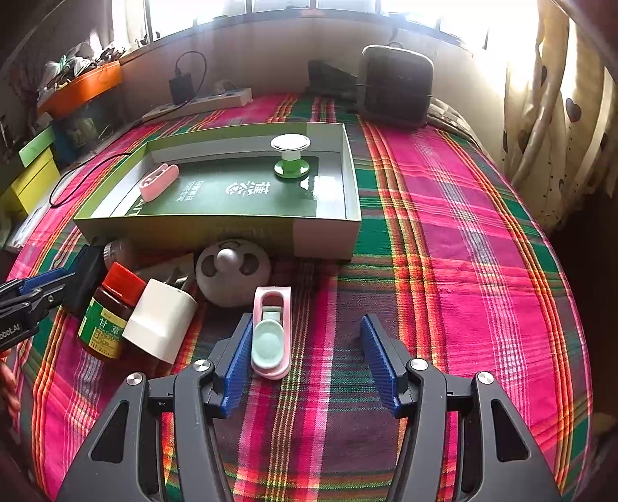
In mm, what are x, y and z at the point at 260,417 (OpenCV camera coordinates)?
(-23, 77, 96)

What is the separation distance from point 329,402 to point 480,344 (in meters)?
0.10

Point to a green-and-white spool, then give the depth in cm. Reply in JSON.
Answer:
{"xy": [291, 156], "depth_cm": 19.4}

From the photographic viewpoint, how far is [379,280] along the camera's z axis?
5.68 inches

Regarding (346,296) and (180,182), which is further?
(180,182)

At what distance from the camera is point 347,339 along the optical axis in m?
0.12

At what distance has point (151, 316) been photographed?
0.10 metres

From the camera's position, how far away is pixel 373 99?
28.9 centimetres

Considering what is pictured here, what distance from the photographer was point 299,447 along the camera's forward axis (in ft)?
0.28

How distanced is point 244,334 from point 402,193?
181 millimetres

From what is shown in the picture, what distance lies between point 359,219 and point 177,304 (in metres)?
0.11

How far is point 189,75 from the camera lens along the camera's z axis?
0.36 metres

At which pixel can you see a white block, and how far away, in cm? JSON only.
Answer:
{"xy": [160, 321], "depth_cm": 10.5}

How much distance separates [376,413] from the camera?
3.78 inches

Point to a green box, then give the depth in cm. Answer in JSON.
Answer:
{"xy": [216, 232], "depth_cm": 13.7}

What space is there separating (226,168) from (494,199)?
304 mm

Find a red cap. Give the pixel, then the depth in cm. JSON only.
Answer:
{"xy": [124, 284], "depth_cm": 10.5}

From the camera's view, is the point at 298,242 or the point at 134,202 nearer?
the point at 298,242

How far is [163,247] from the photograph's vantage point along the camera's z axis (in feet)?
0.49

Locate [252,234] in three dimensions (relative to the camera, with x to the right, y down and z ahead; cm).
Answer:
(-3.3, -1.5, 13.8)

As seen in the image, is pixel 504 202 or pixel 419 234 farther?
pixel 504 202

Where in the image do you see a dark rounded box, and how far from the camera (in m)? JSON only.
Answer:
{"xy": [394, 85], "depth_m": 0.265}
